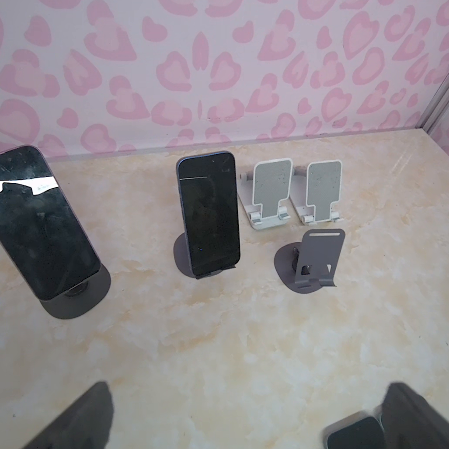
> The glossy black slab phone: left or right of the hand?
left
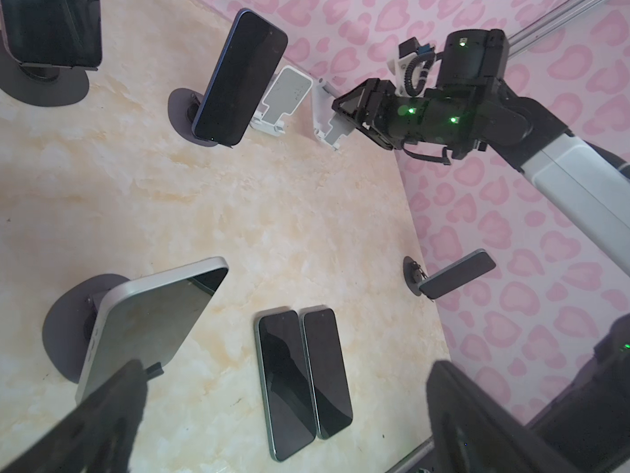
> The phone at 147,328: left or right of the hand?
left
